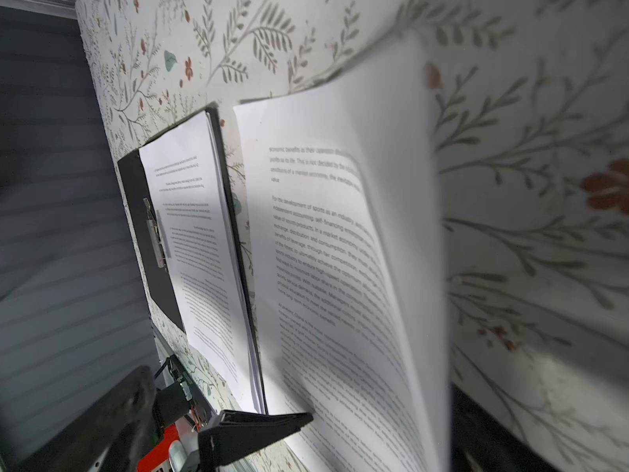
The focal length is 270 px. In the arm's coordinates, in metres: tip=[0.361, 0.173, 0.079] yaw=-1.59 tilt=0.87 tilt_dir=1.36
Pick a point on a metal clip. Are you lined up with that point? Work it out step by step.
Metal clip: at (155, 233)
Going straight down, the gripper lands at: (386, 303)
Error right in the image ≈ -0.353 m
Error up in the image ≈ -0.052 m (measured in the arm's xy plane; from this camera angle, the point appears above the landing spot)
Image right, in the arm's axes = (cos(yaw), sin(yaw)) = (cos(-1.59), sin(-1.59)) = (-0.019, -1.000)
Image up, in the arm's axes = (-sin(yaw), cos(yaw)) = (1.000, -0.019)
Move = error right × image right + error up × image up = -0.353 × (-0.019, -1.000) + (-0.052) × (1.000, -0.019) = (-0.045, 0.354) m
New position = tip + move = (0.361, 0.173) + (-0.045, 0.354) = (0.316, 0.527) m
Length of the move = √((-0.045)² + 0.354²) = 0.357 m
Lined up (within 0.02 m)? 0.357 ≥ 0.02, so no
